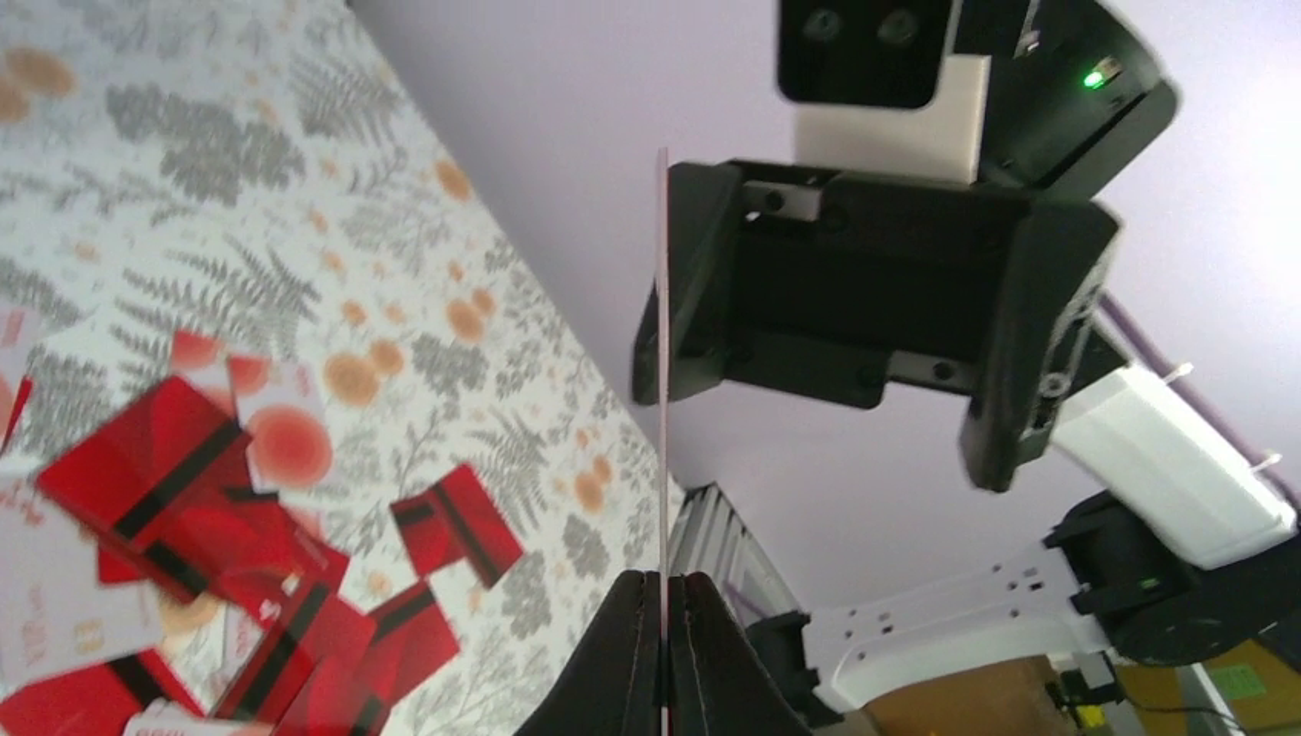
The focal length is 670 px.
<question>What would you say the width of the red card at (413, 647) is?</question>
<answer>6.5 cm</answer>
